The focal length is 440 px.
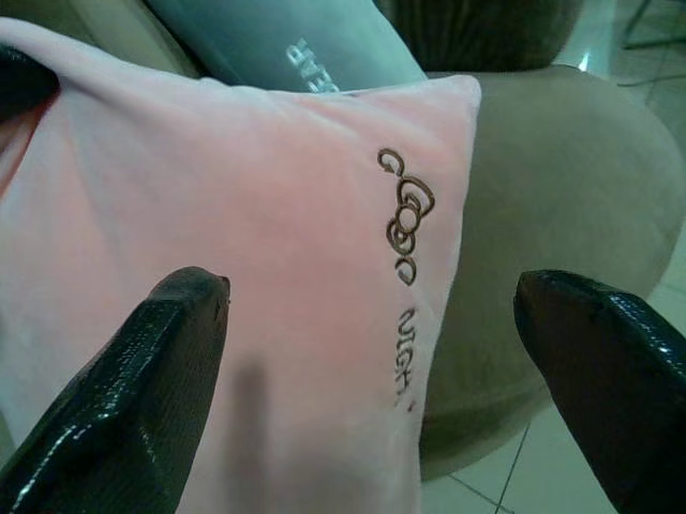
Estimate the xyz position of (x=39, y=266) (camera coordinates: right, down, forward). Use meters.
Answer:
(-0.126, 0.006, 0.179)

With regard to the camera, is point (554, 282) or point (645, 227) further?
point (645, 227)

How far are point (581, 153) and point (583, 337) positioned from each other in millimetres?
518

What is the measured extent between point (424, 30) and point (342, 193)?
2.199 ft

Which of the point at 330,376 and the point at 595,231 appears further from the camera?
the point at 595,231

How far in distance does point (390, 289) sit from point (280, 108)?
90 mm

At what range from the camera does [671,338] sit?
69mm

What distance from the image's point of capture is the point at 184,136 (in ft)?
0.56

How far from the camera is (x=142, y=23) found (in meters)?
0.36

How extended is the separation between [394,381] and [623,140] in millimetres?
526

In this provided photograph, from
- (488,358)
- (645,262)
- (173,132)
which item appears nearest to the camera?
(173,132)

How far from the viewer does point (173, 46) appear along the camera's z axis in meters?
0.38

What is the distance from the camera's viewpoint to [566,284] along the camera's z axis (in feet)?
0.30

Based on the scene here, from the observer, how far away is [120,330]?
7.2cm

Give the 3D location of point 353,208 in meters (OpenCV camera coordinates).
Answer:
(0.004, -0.018, 0.183)

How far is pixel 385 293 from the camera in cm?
18.4

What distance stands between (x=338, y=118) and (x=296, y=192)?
0.04 metres

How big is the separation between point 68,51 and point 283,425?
0.560ft

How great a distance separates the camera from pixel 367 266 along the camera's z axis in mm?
183

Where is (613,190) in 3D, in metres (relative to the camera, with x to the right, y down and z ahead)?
(0.302, -0.069, 0.481)

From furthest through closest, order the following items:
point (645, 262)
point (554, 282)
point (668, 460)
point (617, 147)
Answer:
point (617, 147) > point (645, 262) > point (554, 282) > point (668, 460)

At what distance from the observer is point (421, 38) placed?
74.3cm

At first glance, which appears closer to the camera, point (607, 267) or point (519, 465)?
point (607, 267)
